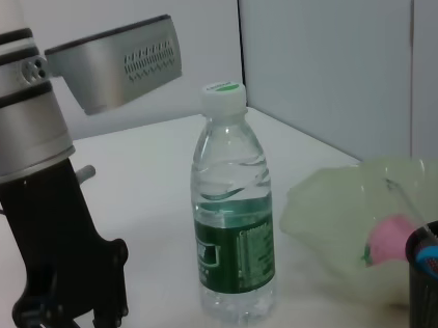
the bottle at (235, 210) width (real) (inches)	2.3
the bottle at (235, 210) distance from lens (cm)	44.3
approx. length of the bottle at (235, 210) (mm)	179
